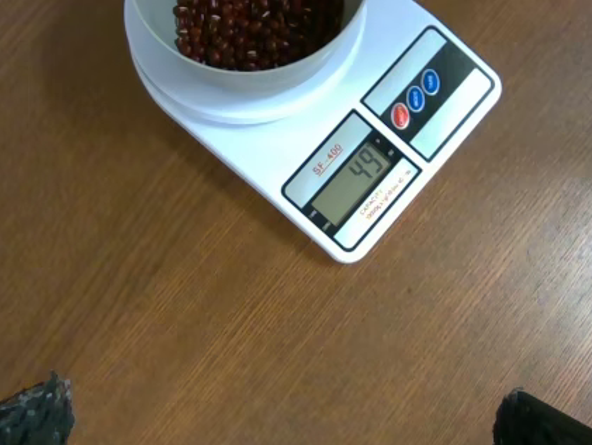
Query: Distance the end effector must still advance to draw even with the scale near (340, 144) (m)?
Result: Close to 0.203 m.
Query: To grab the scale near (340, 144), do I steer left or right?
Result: Going by the photo, right.
